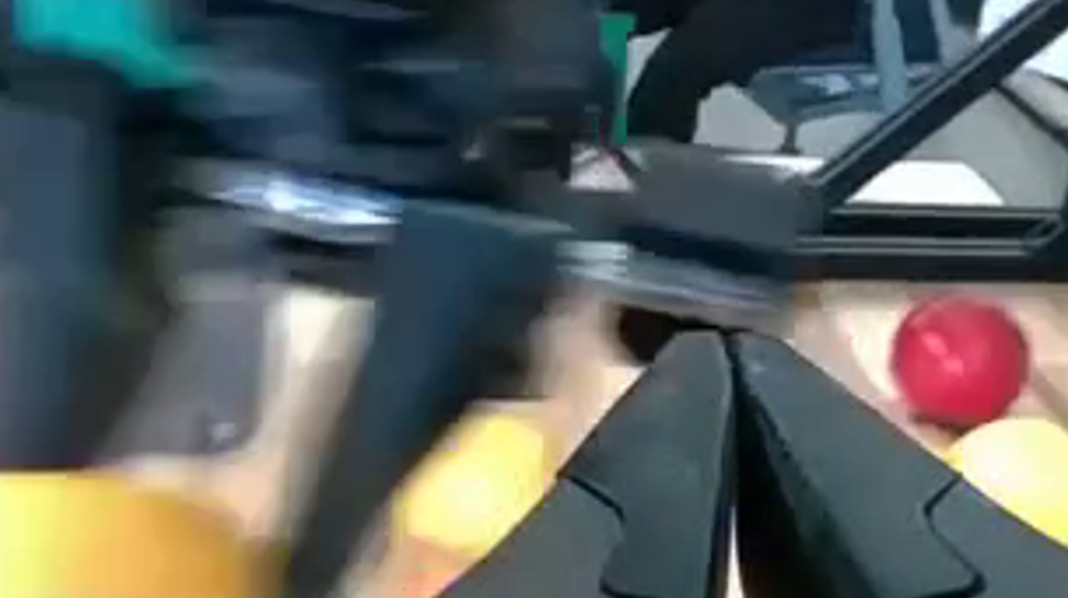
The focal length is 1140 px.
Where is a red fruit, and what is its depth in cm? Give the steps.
Location: (957, 344)
Endpoints: (891, 363), (1027, 363)
Size in pixels = 1027 − 891 = 136 px
True size ≈ 6.6 cm
Distance from the camera = focal length × true size / size in pixels = 1140 × 6.6 / 136 = 55.3 cm
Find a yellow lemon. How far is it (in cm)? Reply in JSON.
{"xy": [1027, 463], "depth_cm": 48.1}
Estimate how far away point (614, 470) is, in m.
0.075
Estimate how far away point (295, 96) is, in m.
0.197
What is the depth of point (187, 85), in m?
0.200
